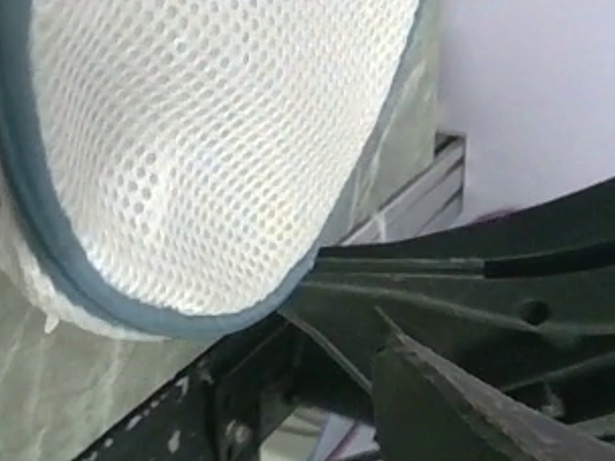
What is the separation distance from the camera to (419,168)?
0.699m

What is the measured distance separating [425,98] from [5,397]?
434mm

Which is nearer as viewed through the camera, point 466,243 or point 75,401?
point 466,243

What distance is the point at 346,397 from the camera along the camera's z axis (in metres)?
0.517

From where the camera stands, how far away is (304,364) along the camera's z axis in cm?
53.0

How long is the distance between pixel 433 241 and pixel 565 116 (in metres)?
0.474

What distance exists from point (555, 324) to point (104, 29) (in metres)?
0.167

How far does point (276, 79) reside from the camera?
22.1cm

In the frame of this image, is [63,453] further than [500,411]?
Yes

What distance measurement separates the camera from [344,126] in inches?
10.20

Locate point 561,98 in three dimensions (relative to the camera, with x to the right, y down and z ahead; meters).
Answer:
(0.192, -0.102, 0.716)

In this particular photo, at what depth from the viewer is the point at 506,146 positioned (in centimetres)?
75.3

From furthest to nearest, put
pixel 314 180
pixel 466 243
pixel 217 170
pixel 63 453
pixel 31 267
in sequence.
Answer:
pixel 63 453 → pixel 466 243 → pixel 314 180 → pixel 217 170 → pixel 31 267

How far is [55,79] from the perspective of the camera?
15.2cm

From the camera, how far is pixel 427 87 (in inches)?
26.59

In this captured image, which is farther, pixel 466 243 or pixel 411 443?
pixel 466 243

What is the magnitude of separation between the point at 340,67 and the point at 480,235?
0.075 metres

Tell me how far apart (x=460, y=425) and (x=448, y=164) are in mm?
652

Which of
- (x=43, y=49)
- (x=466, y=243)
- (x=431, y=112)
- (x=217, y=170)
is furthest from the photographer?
(x=431, y=112)

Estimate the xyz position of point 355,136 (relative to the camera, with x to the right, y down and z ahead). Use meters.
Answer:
(0.013, -0.028, 0.268)

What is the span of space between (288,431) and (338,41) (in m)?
0.347

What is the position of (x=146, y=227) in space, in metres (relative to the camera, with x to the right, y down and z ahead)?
(-0.036, -0.001, 0.192)

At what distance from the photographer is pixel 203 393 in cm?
47.0
